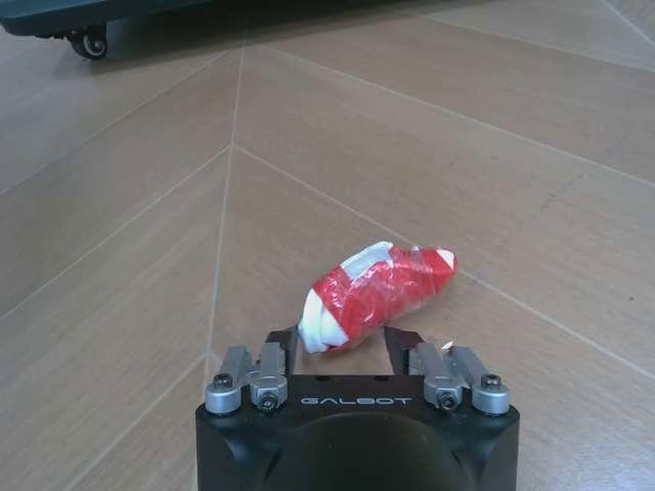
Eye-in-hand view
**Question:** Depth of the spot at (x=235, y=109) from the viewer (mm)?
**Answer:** 401

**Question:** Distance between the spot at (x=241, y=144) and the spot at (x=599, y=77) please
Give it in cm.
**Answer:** 33

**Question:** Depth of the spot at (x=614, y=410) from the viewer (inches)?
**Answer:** 8

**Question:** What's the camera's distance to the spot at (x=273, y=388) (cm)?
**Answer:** 12

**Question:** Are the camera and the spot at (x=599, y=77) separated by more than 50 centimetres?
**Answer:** No.

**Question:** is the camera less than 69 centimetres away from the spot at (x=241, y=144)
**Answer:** Yes.

